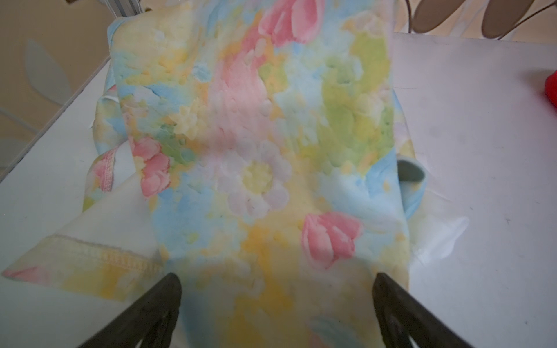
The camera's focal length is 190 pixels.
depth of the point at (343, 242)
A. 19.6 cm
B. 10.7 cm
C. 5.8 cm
B

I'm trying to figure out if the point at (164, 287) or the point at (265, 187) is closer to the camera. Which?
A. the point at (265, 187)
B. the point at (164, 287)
B

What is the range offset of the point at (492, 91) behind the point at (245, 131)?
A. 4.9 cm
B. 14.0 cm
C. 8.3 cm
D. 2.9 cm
B

